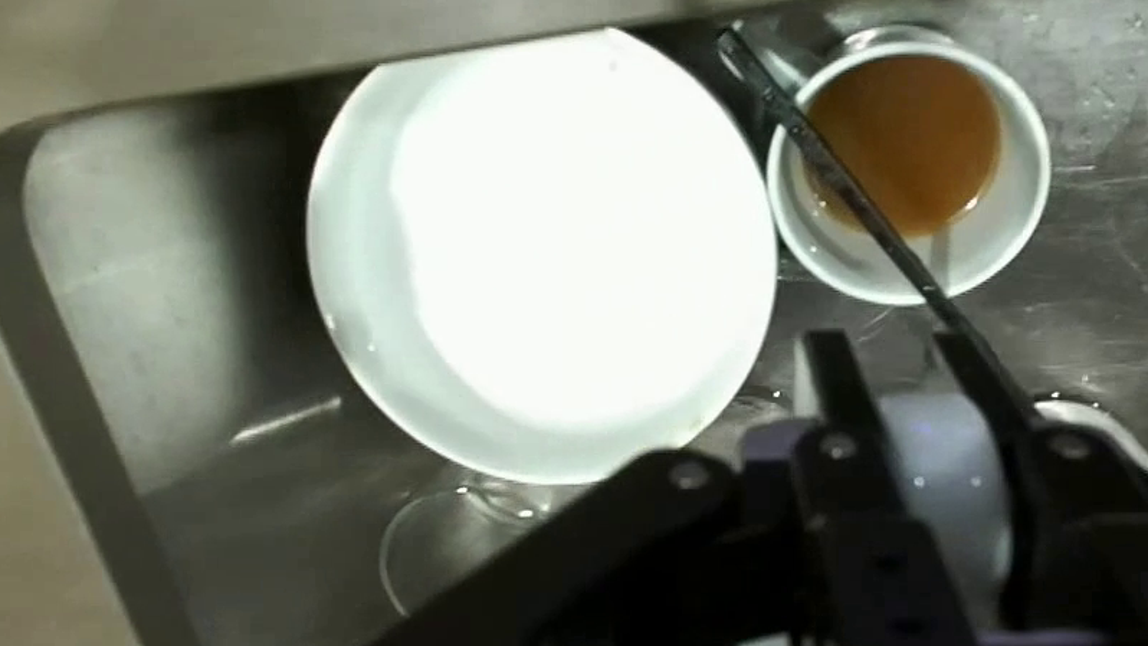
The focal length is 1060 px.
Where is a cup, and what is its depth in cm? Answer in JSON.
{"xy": [966, 252], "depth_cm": 35.9}
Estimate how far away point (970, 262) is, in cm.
35.3
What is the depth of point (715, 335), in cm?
35.4
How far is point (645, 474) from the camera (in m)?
0.121
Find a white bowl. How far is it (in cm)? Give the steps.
Pixel: (544, 245)
Edges: (316, 299), (769, 227)
Apparent span = √((769 − 316)² + (299 − 227)²) = 459 px
Physical span ≈ 15.9 cm
Depth = focal length × physical span / apparent span = 1060 × 15.9 / 459 = 36.7 cm
